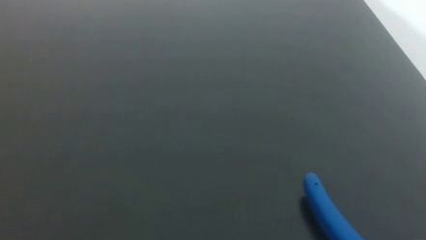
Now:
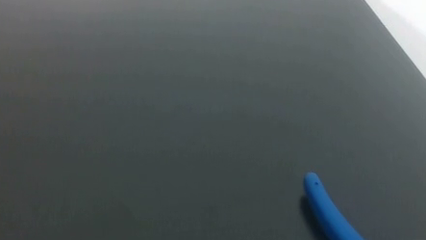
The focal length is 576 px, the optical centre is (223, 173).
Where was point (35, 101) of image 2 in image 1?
[36, 101]
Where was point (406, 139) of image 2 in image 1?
[406, 139]
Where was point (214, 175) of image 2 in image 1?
[215, 175]
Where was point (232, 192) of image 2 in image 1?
[232, 192]
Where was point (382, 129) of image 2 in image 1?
[382, 130]
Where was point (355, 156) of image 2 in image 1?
[355, 156]
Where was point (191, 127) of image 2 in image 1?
[192, 127]
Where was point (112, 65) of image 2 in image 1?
[112, 65]
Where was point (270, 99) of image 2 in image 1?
[270, 100]
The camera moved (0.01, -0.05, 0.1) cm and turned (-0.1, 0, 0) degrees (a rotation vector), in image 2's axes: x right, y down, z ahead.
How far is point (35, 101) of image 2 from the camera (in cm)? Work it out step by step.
Same point in image 1: (36, 101)
Lens distortion: small
With the camera's turn undone = (36, 101) rotated by (0.1, 0, 0) degrees = (36, 100)
Shift in x = 36 − 35 = 1 px, too small to triangulate
Depth ≈ 34.5 cm
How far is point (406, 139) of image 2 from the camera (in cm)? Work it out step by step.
Same point in image 1: (406, 139)
Lens distortion: small
With the camera's turn undone = (406, 139) rotated by (0.1, 0, 0) degrees = (406, 138)
Shift in y = 138 − 139 = -1 px, too small to triangulate
Depth ≈ 34.0 cm
